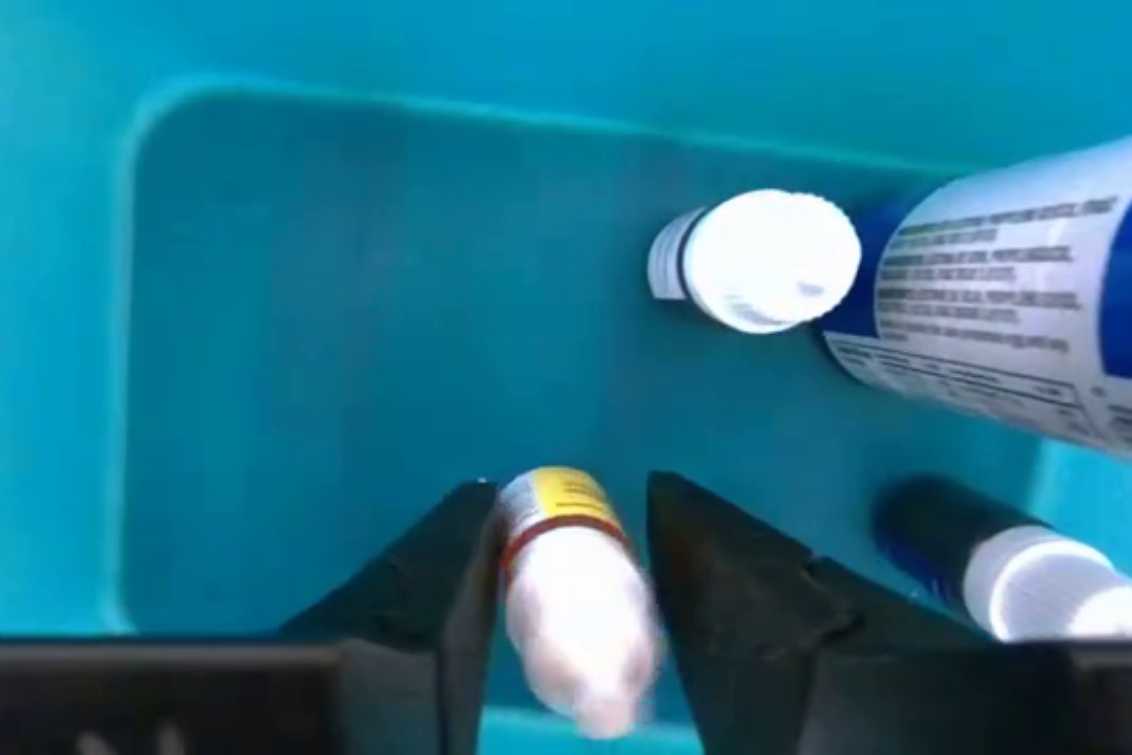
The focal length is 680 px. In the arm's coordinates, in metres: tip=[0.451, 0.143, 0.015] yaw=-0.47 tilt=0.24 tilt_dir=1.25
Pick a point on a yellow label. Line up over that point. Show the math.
Yellow label: pixel (573, 495)
Where the gripper would land: (574, 496)
Error right in the picture ≈ -0.001 m
Error up in the picture ≈ 0.004 m
Picture right, in the arm's axes = (cos(yaw), sin(yaw)) = (cos(-0.47), sin(-0.47)) = (0.892, -0.453)
Picture up, in the arm's axes = (-sin(yaw), cos(yaw)) = (0.453, 0.892)
Move = error right × picture right + error up × picture up = -0.001 × (0.892, -0.453) + 0.004 × (0.453, 0.892) = (0.001, 0.004) m
Target = tip + move = (0.451, 0.143) + (0.001, 0.004) = (0.452, 0.147) m
Distance to move = √(0.001² + 0.004²) = 0.004 m
Already lined up (within 0.02 m)? 0.004 < 0.02, so yes
